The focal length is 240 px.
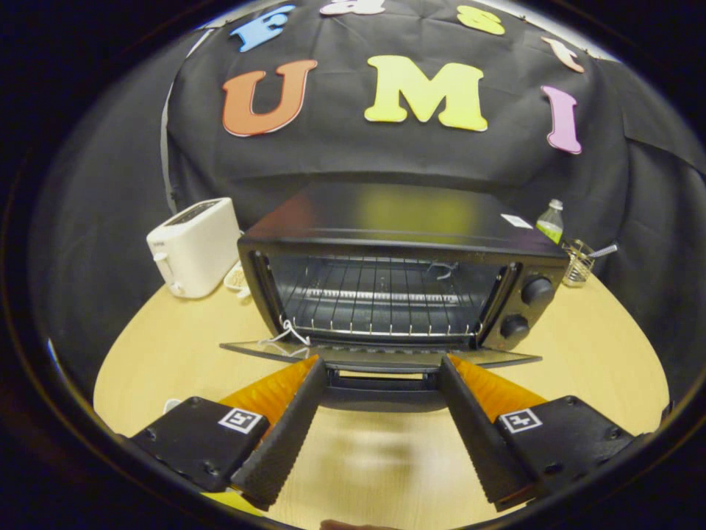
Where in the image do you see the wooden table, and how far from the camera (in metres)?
[571, 346], 0.238 metres

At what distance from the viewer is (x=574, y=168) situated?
47.4 centimetres

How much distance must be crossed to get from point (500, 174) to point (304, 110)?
0.587 meters

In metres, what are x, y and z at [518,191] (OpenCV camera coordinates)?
(0.481, -0.263, 0.561)

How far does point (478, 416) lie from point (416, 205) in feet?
0.788

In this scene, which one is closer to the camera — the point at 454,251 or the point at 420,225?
the point at 454,251

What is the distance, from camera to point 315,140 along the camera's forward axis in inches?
22.22

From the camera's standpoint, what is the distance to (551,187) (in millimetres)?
531

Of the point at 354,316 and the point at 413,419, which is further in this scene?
the point at 354,316

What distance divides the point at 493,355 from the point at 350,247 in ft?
0.794

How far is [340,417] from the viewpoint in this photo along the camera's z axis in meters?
0.211

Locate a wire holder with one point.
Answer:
[576,261]

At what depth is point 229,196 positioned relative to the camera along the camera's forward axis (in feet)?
2.154

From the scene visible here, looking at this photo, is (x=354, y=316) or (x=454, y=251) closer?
(x=454, y=251)

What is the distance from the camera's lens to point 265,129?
0.551 m

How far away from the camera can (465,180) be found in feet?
1.874

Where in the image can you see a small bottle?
(551, 221)

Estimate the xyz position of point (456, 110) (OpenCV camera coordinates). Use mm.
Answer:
(263, -501, 488)

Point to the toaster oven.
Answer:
[398,283]

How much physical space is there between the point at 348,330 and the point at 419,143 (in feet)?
1.830

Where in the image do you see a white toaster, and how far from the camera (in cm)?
(195, 246), 36.2 cm

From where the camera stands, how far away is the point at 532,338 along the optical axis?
271 mm

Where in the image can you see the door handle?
(383, 384)
